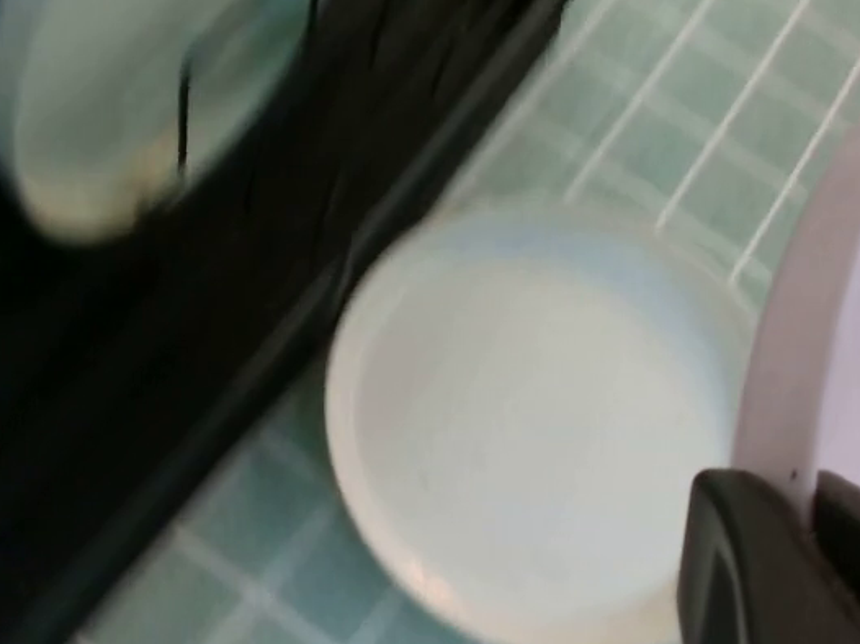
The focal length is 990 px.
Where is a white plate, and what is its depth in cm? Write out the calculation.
Pixel: (520, 414)
Endpoints: (466, 634), (583, 213)
Size in pixels = √((583 − 466)² + (634 − 213)²) = 437 px
Actual size ≈ 18.4 cm
Depth = focal length × actual size / size in pixels = 990 × 18.4 / 437 = 41.7 cm
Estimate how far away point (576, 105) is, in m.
0.488
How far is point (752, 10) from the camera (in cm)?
53.4
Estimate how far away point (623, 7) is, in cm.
51.9
